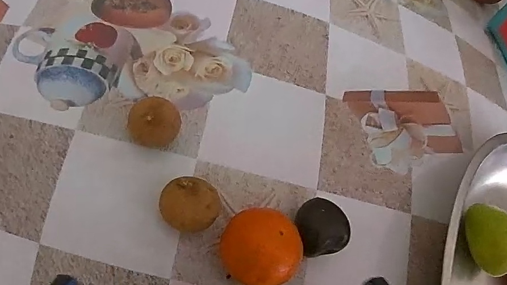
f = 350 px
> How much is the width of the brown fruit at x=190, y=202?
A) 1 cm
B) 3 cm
B
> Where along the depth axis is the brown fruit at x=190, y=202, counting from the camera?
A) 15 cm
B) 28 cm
A
